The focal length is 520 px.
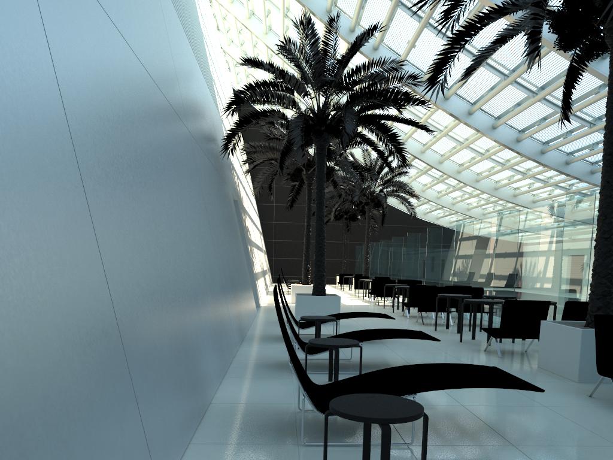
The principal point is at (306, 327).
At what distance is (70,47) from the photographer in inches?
117

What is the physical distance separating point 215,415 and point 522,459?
249 cm

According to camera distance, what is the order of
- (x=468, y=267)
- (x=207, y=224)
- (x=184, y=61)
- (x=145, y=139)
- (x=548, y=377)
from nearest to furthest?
(x=145, y=139) < (x=548, y=377) < (x=207, y=224) < (x=184, y=61) < (x=468, y=267)

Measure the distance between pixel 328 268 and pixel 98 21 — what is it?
3325cm

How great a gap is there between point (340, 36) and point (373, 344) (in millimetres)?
12924

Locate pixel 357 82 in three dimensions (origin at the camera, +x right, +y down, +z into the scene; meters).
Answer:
(1.03, -4.97, 10.60)

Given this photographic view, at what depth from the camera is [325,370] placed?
21.8ft

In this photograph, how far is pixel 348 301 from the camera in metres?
19.6

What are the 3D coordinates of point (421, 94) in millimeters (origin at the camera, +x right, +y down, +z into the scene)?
(3854, -7824, 17546)

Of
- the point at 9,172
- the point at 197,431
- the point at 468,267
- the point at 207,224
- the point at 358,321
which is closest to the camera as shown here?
the point at 9,172

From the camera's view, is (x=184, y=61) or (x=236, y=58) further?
(x=236, y=58)

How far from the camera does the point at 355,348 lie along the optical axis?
8.44 meters

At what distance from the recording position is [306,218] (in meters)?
17.8

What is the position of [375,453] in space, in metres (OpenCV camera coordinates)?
(0.49, 0.90, 3.73)

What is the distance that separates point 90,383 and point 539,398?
463 centimetres

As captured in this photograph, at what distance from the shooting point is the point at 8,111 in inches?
80.9

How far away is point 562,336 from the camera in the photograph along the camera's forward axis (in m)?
6.60

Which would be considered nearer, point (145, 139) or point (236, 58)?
point (145, 139)

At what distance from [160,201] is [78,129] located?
1.75 metres

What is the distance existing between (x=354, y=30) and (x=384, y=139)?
21.6ft

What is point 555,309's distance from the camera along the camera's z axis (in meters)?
9.46

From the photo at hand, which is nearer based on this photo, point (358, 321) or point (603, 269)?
point (603, 269)

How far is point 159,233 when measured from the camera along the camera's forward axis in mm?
4279
